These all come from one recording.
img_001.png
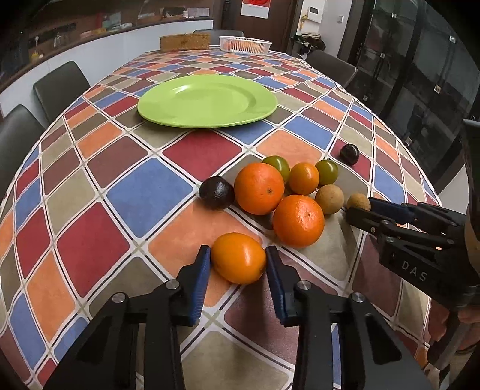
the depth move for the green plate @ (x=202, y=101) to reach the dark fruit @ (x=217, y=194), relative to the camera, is closer
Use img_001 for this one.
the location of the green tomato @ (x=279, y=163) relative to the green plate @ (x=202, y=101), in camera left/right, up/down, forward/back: 4 in right, 5 in down and 4 in back
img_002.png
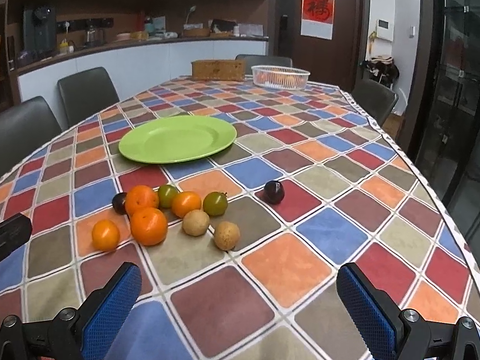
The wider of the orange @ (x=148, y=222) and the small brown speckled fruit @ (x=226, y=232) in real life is the orange.
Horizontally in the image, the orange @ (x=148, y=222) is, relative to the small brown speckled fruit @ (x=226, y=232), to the left.
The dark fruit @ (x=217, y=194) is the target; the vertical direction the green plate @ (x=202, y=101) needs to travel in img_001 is down.
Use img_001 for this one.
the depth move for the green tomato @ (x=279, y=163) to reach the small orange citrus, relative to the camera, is closer
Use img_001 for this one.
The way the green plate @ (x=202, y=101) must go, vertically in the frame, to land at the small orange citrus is down.
